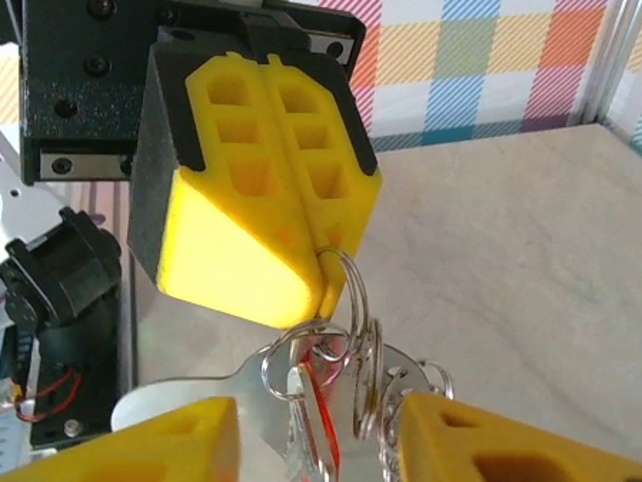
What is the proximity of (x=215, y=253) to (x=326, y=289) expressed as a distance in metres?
0.024

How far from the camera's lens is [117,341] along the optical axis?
0.526m

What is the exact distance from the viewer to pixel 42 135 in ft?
0.494

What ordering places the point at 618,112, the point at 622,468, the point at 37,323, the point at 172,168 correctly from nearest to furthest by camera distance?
the point at 622,468, the point at 172,168, the point at 37,323, the point at 618,112

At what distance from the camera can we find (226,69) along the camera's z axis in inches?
5.13

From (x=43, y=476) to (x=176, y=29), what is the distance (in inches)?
4.31

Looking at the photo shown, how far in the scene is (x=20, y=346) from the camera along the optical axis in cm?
53.1

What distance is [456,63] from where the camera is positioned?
0.806m

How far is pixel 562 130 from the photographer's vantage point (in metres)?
0.859

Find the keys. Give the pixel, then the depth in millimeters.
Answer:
[316,444], 115 millimeters

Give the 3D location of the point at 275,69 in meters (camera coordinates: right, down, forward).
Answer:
(-0.011, -0.043, 0.138)

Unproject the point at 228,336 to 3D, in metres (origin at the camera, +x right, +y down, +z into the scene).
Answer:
(-0.090, 0.092, 0.547)

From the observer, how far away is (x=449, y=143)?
820mm

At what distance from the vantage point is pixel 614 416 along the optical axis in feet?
1.630

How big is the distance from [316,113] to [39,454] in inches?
17.35

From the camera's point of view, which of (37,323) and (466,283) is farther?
(466,283)

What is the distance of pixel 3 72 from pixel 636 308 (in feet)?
2.466

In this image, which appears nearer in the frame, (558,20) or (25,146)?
(25,146)

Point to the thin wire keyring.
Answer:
(359, 315)
